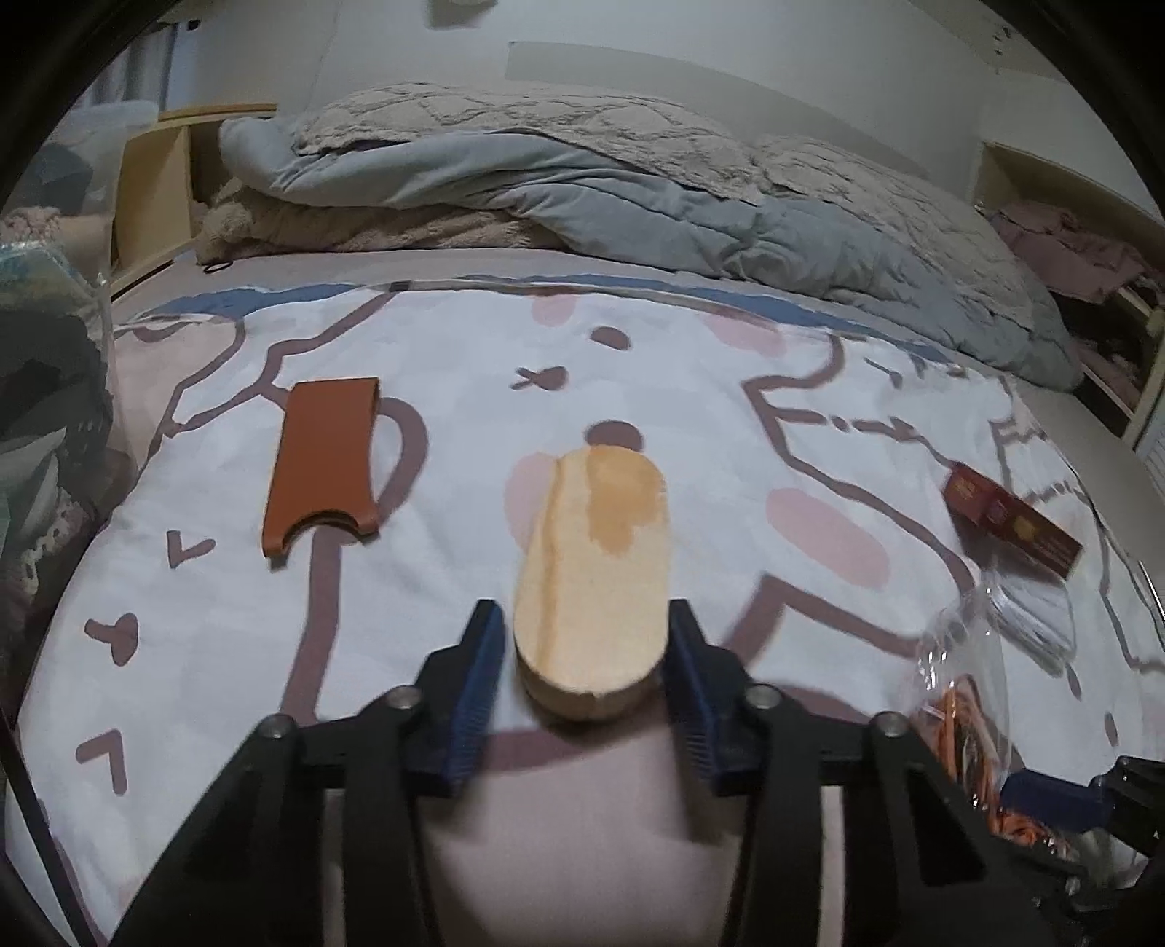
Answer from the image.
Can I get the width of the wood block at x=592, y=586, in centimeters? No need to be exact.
4 cm
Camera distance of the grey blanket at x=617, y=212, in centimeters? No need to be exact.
47 cm
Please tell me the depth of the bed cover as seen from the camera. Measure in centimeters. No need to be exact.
21 cm
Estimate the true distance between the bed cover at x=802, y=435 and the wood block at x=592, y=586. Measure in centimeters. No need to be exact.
16 cm
